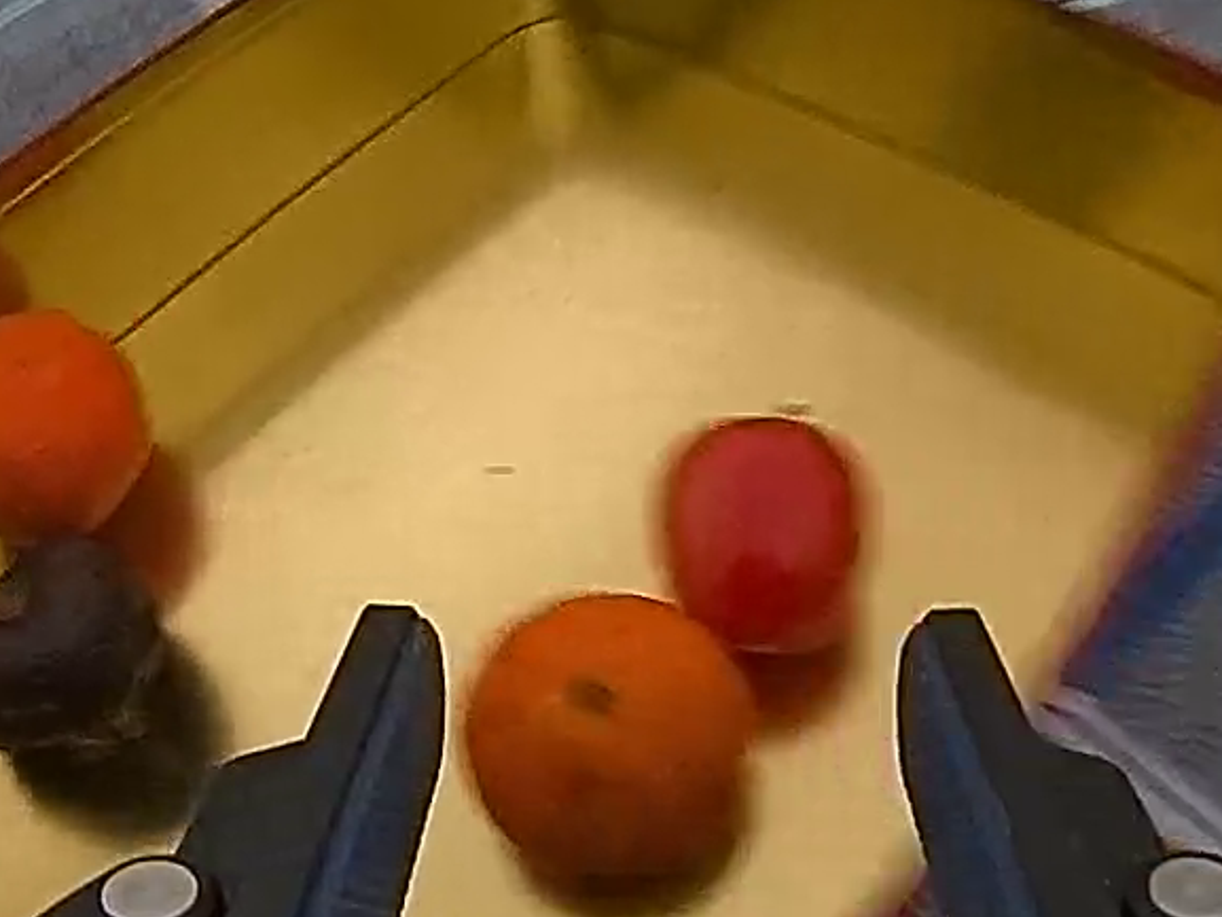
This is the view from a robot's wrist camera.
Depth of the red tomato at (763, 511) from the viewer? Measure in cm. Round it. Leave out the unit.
17

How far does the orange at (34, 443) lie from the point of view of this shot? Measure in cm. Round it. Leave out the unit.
18

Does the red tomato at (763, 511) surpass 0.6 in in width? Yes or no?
yes

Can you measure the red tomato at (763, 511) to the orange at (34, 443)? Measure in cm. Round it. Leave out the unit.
11

